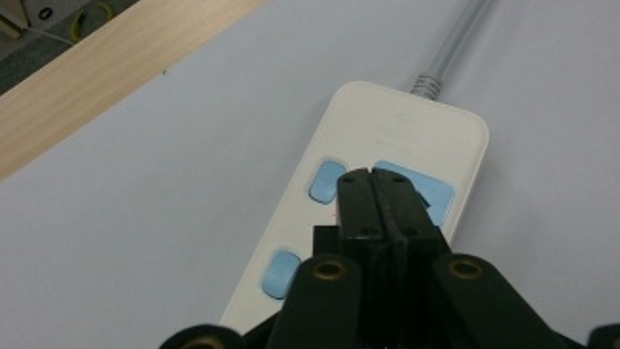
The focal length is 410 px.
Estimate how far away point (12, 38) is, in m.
1.41
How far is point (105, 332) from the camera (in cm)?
20.5
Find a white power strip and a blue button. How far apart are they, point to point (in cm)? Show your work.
White power strip: pixel (385, 129), depth ≈ 17.7 cm
Blue button: pixel (277, 279), depth ≈ 16.3 cm
Offset in the image plane ≈ 7.5 cm
Depth offset = 17.7 − 16.3 = 1.4 cm
Total distance = √(offset in the image plane² + depth offset²) = √(7.5² + 1.4²) = 7.6 cm
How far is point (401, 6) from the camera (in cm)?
23.7
